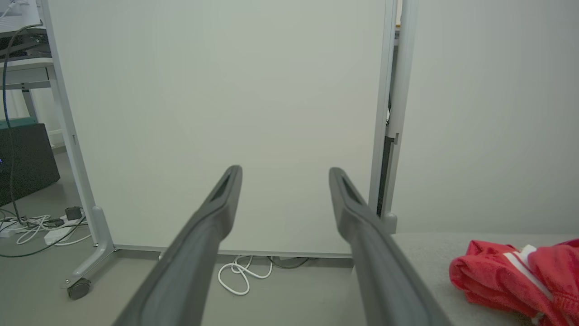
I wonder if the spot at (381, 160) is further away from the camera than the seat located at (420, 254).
yes
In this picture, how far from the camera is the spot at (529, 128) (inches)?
approximately 23.2 in
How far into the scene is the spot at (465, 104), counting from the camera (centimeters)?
approximately 58.8 cm
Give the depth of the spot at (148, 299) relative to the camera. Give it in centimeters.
approximately 5.3 cm
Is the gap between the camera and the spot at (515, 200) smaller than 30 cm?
no
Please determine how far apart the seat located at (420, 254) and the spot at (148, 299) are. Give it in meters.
approximately 0.430 m
